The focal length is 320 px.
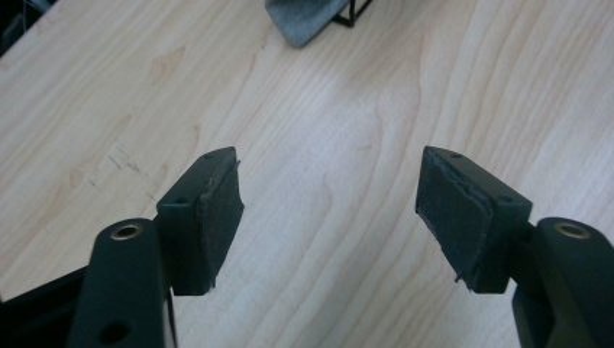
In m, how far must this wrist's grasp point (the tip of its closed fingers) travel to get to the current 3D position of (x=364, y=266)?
0.065

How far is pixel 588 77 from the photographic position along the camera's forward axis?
16.1cm

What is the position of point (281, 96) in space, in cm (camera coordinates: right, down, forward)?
(-1.7, -5.1, 20.5)

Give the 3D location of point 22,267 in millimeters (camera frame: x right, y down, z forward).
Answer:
(-188, 61, 206)

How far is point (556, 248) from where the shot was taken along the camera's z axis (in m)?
0.062

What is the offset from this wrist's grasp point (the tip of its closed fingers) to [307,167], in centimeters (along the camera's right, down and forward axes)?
(-1.0, -0.6, 7.1)

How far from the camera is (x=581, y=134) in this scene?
152mm

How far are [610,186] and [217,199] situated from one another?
172 millimetres

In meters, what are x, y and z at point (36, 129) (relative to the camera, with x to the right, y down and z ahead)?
(-0.219, -0.036, 0.252)

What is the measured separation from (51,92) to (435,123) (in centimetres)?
30.6

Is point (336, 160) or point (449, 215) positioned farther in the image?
point (336, 160)

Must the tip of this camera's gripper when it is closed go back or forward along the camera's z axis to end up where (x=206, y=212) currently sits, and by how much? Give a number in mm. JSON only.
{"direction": "back", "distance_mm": 33}

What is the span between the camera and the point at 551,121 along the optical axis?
0.158 metres

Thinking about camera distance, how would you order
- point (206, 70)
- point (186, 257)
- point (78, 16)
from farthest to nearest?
point (78, 16) → point (206, 70) → point (186, 257)

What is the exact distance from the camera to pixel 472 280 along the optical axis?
0.077 metres

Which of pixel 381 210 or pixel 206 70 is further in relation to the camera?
pixel 206 70

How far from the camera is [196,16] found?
25.5 centimetres

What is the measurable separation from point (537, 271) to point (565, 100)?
0.140 m

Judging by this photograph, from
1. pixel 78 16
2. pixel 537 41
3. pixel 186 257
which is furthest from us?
pixel 78 16

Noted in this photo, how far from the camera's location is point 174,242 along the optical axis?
0.076m

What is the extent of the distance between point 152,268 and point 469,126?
16.5 centimetres

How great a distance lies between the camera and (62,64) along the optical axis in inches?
10.82

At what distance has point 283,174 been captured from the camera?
0.184 meters

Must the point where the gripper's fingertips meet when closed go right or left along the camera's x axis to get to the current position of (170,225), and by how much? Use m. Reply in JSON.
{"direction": "left", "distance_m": 0.042}

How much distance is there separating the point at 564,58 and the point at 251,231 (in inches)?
7.66

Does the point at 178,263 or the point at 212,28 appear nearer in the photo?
the point at 178,263

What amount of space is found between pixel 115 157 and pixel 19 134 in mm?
107
